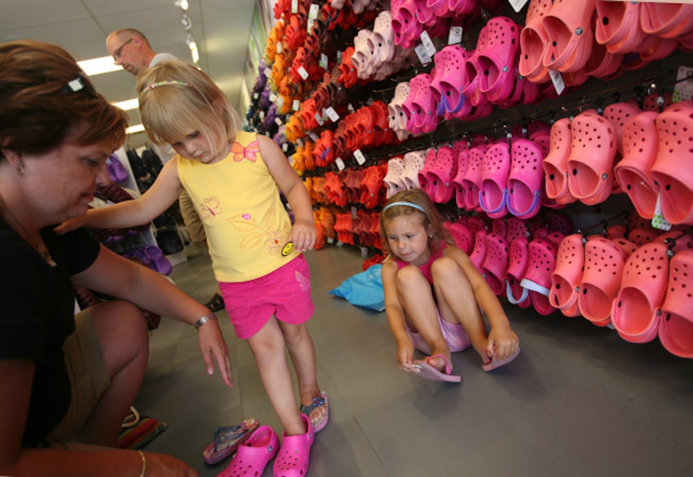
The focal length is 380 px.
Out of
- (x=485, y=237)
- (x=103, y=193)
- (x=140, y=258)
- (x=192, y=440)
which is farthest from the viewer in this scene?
(x=140, y=258)

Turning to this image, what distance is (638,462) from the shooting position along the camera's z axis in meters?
0.96

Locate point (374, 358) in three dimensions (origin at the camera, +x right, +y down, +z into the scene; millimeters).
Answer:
(130, 558, 1789)

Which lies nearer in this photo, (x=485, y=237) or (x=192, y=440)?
(x=192, y=440)

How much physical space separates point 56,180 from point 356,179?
99.8 inches

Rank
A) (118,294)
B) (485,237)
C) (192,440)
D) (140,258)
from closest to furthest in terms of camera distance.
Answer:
1. (118,294)
2. (192,440)
3. (485,237)
4. (140,258)

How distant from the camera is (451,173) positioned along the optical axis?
6.40 ft

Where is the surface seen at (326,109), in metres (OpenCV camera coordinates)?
(-0.17, -1.10, 3.28)

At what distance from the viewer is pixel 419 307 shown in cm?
152

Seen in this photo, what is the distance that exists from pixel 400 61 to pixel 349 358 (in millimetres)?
1739

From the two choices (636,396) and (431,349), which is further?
(431,349)

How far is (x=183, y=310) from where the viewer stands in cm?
128

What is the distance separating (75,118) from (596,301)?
64.6 inches

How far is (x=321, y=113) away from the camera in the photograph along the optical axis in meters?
3.50

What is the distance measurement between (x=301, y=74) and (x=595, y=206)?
276 centimetres

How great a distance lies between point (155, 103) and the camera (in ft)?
3.82

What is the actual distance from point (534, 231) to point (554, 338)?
18.9 inches

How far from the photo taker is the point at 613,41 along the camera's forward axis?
104cm

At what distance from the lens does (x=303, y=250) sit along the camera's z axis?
126 centimetres

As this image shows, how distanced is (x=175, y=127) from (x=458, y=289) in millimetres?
1144

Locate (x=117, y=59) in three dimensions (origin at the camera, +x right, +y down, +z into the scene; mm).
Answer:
(-1649, -1287, 2764)

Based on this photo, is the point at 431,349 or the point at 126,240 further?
the point at 126,240

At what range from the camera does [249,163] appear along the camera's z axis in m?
1.34
